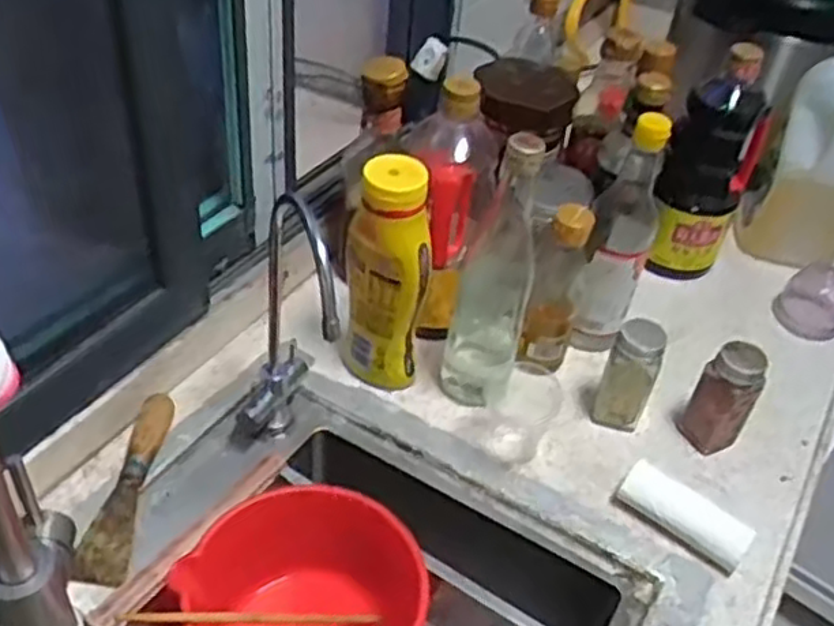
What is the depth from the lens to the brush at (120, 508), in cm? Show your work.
Edge pixels: (153, 394), (95, 584)
Physical size parallel to the image plane ≈ 16.4 cm
Apparent size = √((153 - 95)² + (584 - 394)²) = 199 px
Focal length ≈ 850 px
Distance = focal length × physical size / apparent size = 850 × 16.4 / 199 = 70.1 cm
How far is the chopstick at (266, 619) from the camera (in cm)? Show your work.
Edge pixels: (125, 617), (379, 620)
Physical size parallel to the image plane ≈ 18.9 cm
Apparent size = √((379 - 125)² + (620 - 617)²) = 254 px
Distance = focal length × physical size / apparent size = 850 × 18.9 / 254 = 63.2 cm
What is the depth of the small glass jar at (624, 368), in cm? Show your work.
Edge pixels: (649, 319), (611, 428)
Physical size parallel to the image plane ≈ 11.1 cm
Apparent size = √((649 - 611)² + (428 - 319)²) = 115 px
Distance = focal length × physical size / apparent size = 850 × 11.1 / 115 = 82.0 cm
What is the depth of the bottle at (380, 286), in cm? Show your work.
Edge pixels: (392, 153), (383, 389)
Physical size parallel to the image plane ≈ 21.6 cm
Apparent size = √((392 - 383)² + (389 - 153)²) = 236 px
Distance = focal length × physical size / apparent size = 850 × 21.6 / 236 = 77.8 cm
